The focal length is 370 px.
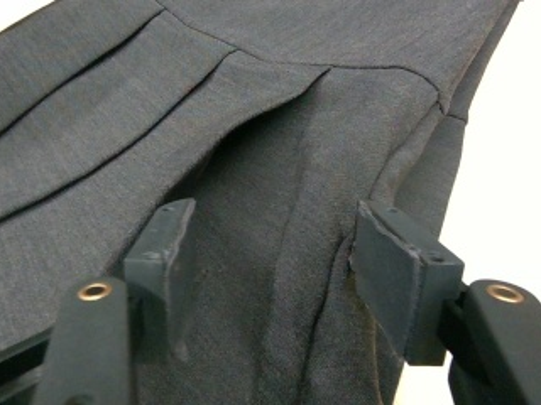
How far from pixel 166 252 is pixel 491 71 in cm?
19.0

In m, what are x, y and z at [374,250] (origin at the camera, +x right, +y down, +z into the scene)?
(0.024, 0.011, 0.086)

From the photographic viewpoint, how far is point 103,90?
179 millimetres

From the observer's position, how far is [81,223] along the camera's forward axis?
4.97 inches

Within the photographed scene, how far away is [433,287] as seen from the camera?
2.80 inches

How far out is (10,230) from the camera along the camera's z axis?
12.9 centimetres

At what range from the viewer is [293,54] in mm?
192

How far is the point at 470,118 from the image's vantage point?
17.6cm

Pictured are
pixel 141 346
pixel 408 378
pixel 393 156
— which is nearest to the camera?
pixel 141 346

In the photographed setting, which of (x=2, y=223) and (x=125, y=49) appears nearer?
(x=2, y=223)

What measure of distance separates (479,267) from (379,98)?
0.080m

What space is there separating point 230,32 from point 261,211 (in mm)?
120

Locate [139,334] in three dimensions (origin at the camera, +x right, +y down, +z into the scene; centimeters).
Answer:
(-2.5, 2.5, 6.8)

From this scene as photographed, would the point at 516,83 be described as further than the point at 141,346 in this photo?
Yes

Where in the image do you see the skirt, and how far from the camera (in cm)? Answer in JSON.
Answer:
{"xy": [97, 127], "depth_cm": 16.6}

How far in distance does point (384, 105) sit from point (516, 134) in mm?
62

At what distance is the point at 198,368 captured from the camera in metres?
0.094

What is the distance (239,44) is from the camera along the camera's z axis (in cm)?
19.7
